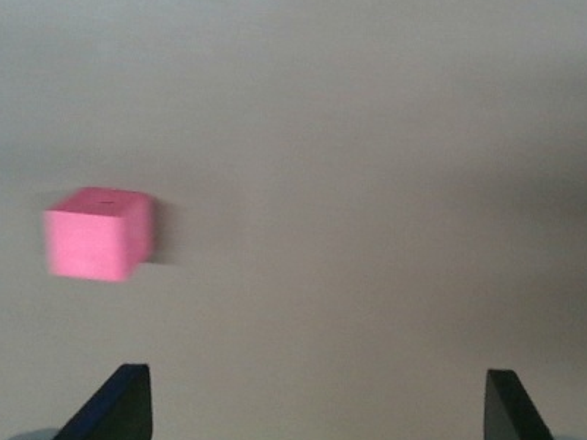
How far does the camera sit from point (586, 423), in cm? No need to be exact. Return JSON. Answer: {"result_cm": 55}
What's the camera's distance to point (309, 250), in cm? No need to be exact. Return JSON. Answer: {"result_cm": 53}
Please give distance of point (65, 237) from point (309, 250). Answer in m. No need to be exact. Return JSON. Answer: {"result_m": 0.21}
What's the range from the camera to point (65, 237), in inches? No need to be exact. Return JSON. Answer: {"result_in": 19}
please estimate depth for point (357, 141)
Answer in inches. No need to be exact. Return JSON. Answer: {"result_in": 19}
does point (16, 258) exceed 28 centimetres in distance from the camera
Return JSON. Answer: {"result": true}
